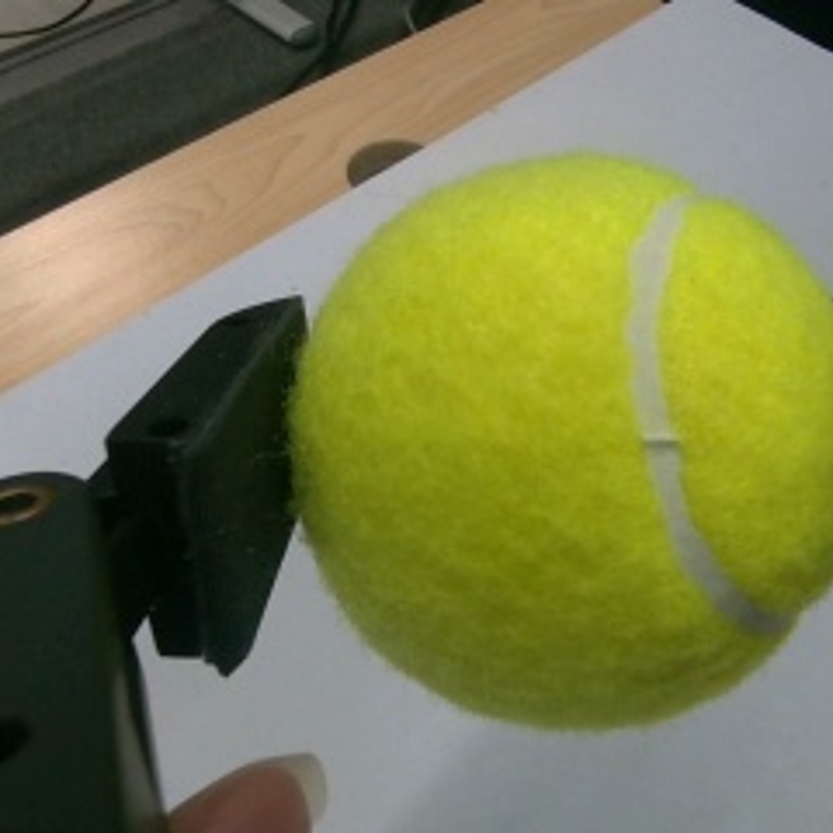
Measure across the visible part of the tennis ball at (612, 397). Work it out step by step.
Actual span ≈ 6.8 cm
Endpoints: (386, 659), (764, 223)
Apparent span = √((764 - 386)² + (659 - 223)²) = 577 px
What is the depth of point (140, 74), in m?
1.512
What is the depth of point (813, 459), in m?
0.080
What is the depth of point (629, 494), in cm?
7.5
